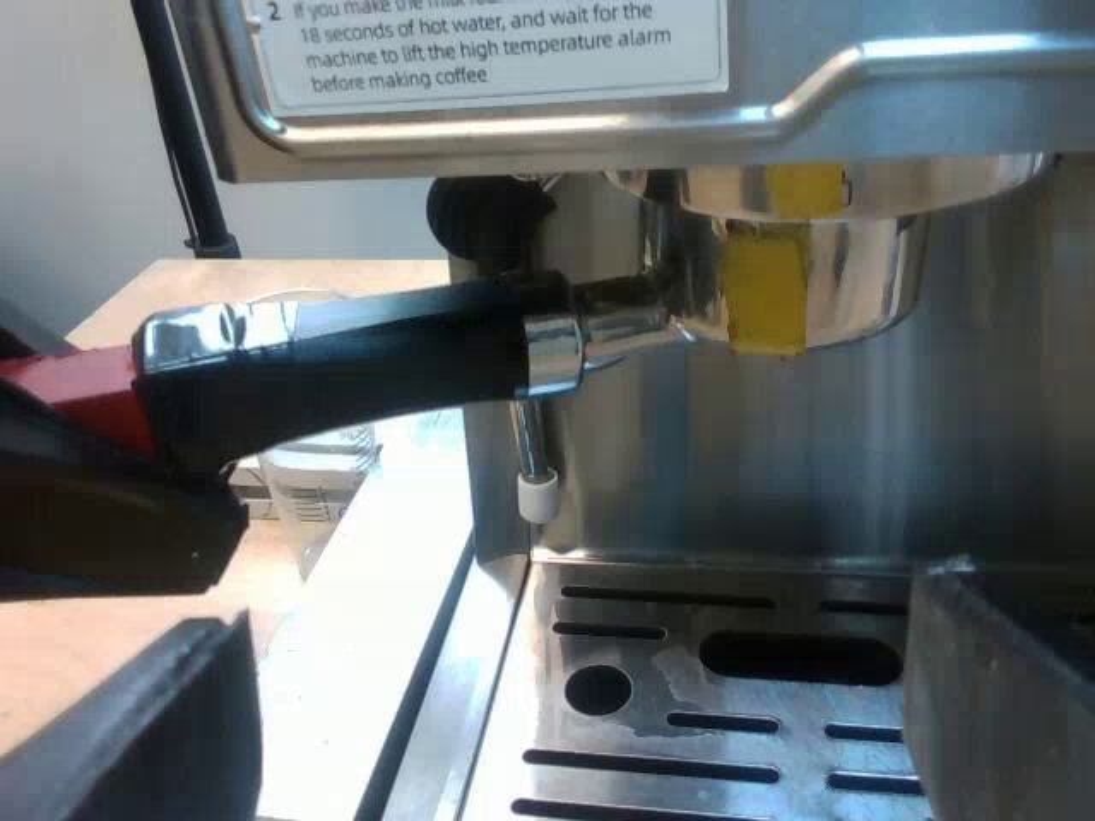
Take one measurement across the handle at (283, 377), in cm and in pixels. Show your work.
True size ≈ 7.2 cm
Endpoints: (143, 400), (526, 338)
Size in the image = sqrt((526 - 143)^2 + (400 - 338)^2) = 388 px
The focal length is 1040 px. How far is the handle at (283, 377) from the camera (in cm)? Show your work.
Depth = focal length * true size / size in the image = 1040 * 7.2 / 388 = 19.3 cm
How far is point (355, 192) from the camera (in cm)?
115.5
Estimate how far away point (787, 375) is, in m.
0.299
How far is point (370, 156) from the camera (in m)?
0.164
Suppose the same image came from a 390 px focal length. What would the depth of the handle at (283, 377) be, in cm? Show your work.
Depth = focal length * true size / size in the image = 390 * 7.2 / 388 = 7.2 cm
